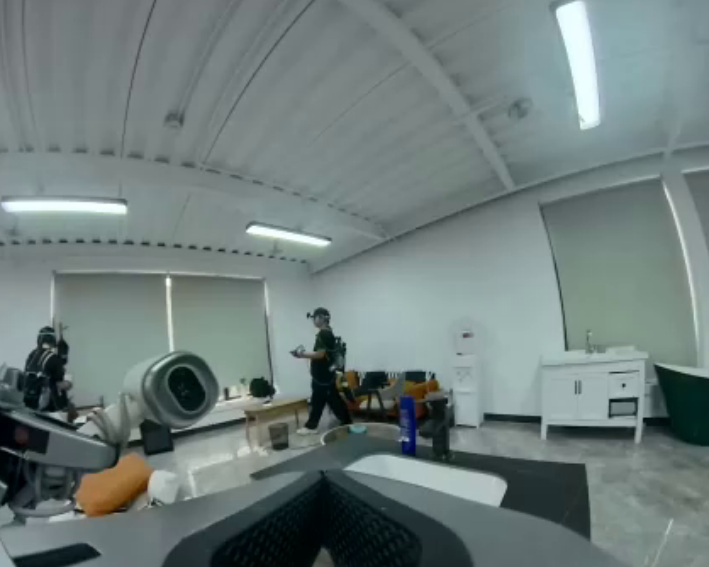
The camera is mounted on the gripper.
[request] does pixel (x=145, y=170) exceed 90 cm in distance from the camera
Return a boolean.
[reply] true
[request] Need depth of pixel (x=502, y=476) from the camera. [centimeters] Digits only.
[reply] 44
[request] What distance separates the hair dryer at (x=168, y=386) from pixel (x=458, y=372) in centimeters? Digits only.
[reply] 293
[request] Between pixel (x=563, y=365) and pixel (x=458, y=372), which is further from where the shot was taken?
[reply] pixel (x=458, y=372)
[request] What's the range from the camera to the hair dryer at (x=168, y=386) in centimeters? Digits only.
[reply] 17
[request] Identify whichever of pixel (x=138, y=189) and pixel (x=106, y=250) lies farther from the camera.
[reply] pixel (x=106, y=250)
